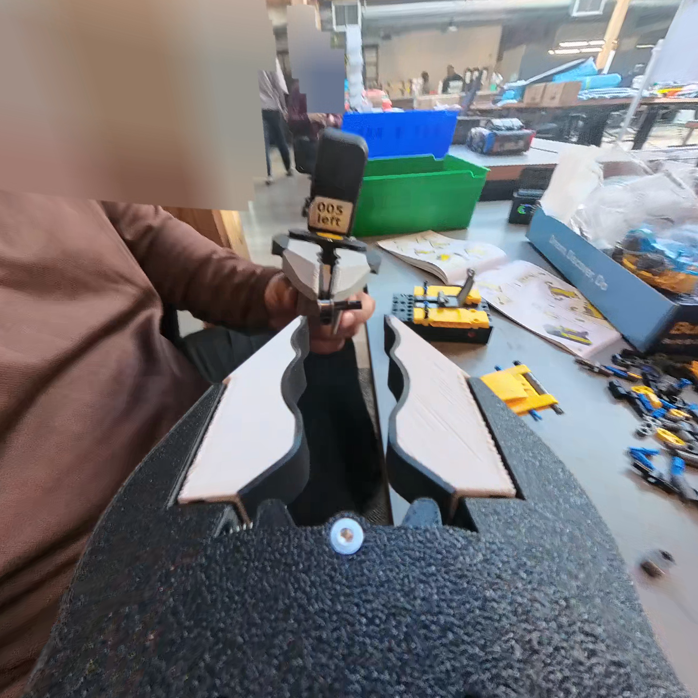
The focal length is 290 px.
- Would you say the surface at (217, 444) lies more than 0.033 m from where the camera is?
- yes
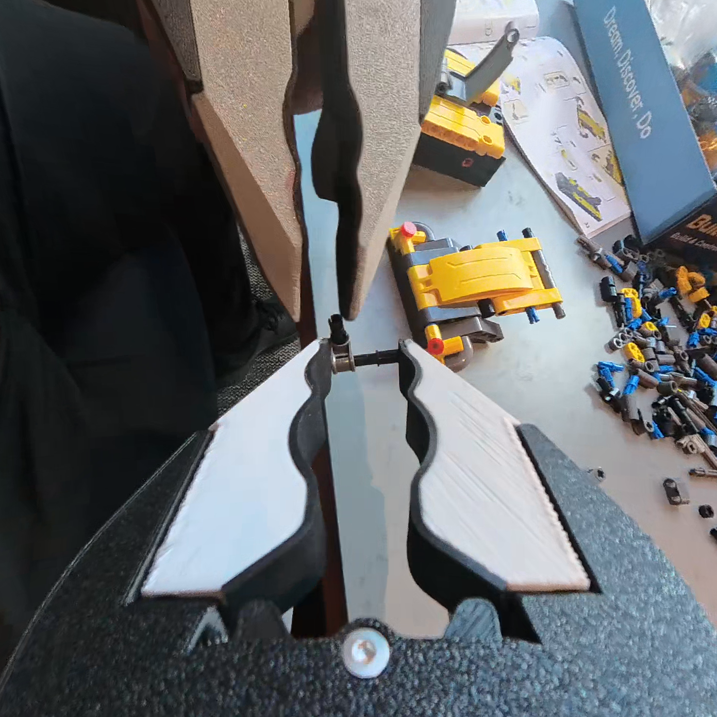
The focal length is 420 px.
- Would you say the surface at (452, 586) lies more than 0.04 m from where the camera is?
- yes
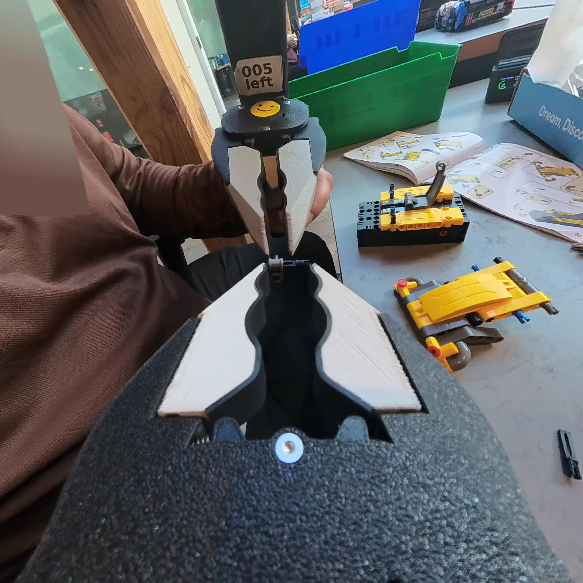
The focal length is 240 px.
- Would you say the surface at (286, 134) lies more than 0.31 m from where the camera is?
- no
